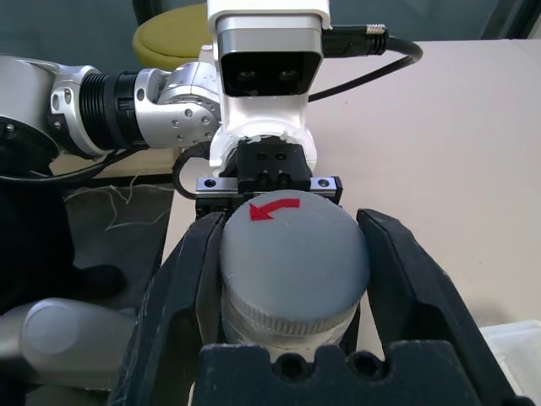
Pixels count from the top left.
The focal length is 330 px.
Say which is nearer to the lens: the cap seen at [292, 262] or the spot at pixel [483, 393].

Between the cap seen at [292, 262] and the spot at pixel [483, 393], the lens is nearest to the spot at pixel [483, 393].

Which is nearer to the camera, would you say: the spot at pixel [164, 383] or the spot at pixel [406, 256]?

Measured from the camera, the closer of the spot at pixel [164, 383] and the spot at pixel [406, 256] is the spot at pixel [164, 383].

between the spot at pixel [143, 358] and the spot at pixel [33, 67] which is further from camera

From the camera's viewpoint, the farther of the spot at pixel [143, 358] and the spot at pixel [33, 67] is the spot at pixel [33, 67].

distance camera the spot at pixel [331, 299]
Answer in inches.

The spot at pixel [331, 299] is at a depth of 3.9 inches.

From where this photo was taken, how far away is the spot at pixel [224, 279], in inches?

The estimated depth of the spot at pixel [224, 279] from the camera is 4.1 inches.

Any idea how far the spot at pixel [406, 256] is from the cap seen at [292, 262], in inches?

The spot at pixel [406, 256] and the cap seen at [292, 262] are 1.3 inches apart.

